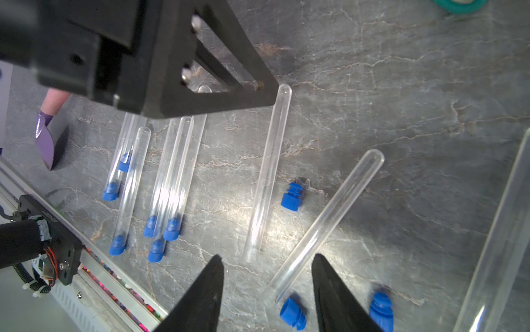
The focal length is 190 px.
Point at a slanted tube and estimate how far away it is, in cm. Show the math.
Pixel: (327, 227)
Edge pixels: (266, 304), (379, 151)
Span in pixels = sqrt((379 - 266)^2 + (304 - 151)^2) = 190 px
Actual span ≈ 16.2 cm
Distance = focal length * actual span / span in pixels = 190 * 16.2 / 190 = 16.2 cm
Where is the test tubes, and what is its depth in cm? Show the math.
Pixel: (269, 172)
Edge pixels: (250, 262), (285, 84)
Span in pixels = sqrt((285 - 250)^2 + (262 - 84)^2) = 181 px
Actual span ≈ 16.2 cm
Distance = focal length * actual span / span in pixels = 190 * 16.2 / 181 = 17.0 cm
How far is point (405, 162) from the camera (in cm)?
13.7
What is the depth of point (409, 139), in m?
0.136
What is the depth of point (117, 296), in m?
0.262
